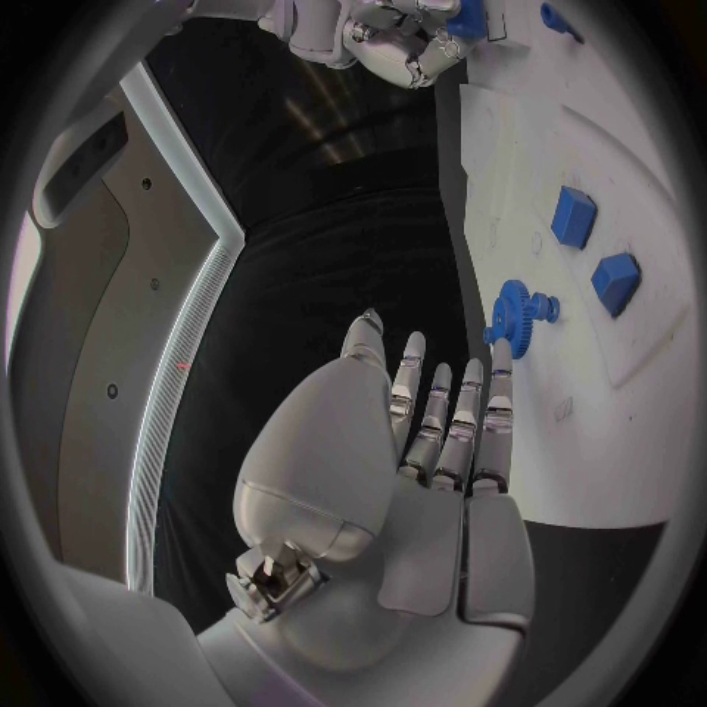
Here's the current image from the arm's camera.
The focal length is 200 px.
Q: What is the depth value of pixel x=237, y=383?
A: 82.9 centimetres
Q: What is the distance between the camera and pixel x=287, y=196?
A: 113.6 centimetres
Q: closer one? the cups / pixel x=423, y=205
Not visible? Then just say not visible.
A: not visible
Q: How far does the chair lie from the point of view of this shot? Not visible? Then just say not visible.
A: not visible
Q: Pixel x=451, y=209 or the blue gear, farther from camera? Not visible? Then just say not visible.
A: Pixel x=451, y=209
